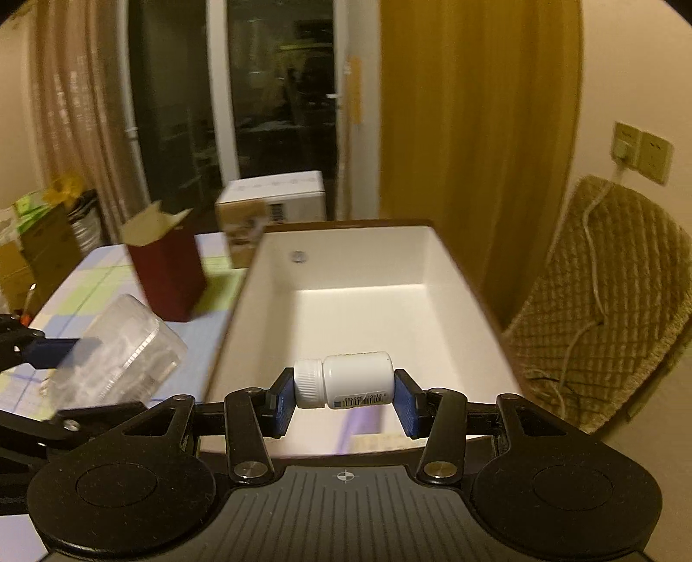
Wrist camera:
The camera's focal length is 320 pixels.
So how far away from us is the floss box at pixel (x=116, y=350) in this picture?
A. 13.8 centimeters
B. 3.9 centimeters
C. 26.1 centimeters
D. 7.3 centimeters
A. 13.8 centimeters
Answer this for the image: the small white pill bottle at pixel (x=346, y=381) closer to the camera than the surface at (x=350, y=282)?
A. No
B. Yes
B. Yes
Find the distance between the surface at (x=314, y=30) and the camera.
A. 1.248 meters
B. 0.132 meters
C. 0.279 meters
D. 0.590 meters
A. 1.248 meters
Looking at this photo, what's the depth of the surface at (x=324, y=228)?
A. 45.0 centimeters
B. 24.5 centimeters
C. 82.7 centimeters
A. 45.0 centimeters
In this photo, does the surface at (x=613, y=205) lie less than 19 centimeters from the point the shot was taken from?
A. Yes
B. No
B. No
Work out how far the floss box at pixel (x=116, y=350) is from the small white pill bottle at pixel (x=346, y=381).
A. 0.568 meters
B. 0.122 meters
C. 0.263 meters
B. 0.122 meters
